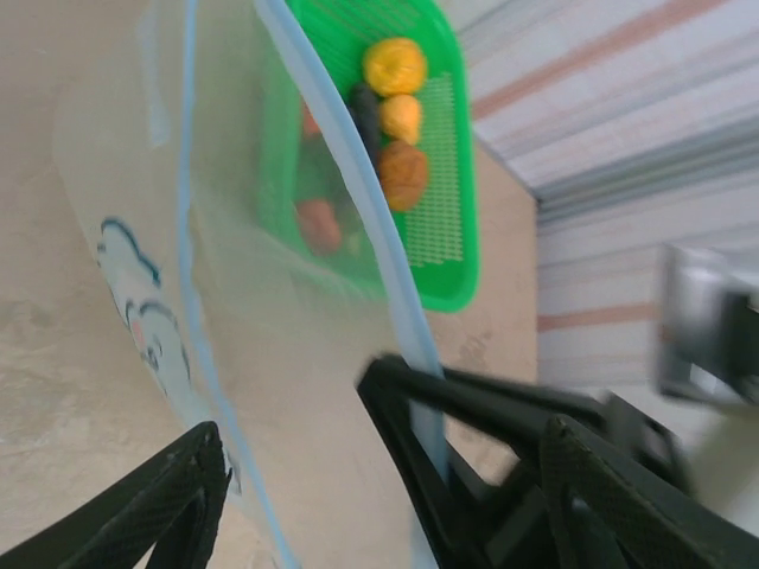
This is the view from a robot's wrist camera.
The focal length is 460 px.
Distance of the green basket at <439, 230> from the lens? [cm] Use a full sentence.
The z-distance from the camera to the green basket at <439, 230> is 54.1 cm.
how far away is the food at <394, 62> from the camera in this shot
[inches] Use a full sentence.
The estimated depth of the food at <394, 62> from the camera is 20.9 in.
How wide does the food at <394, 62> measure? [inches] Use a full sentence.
To fit around the food at <394, 62>, the fingers should spread 2.9 in.
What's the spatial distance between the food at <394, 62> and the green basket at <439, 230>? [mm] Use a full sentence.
Going straight from the food at <394, 62> to the green basket at <439, 230> covers 201 mm.
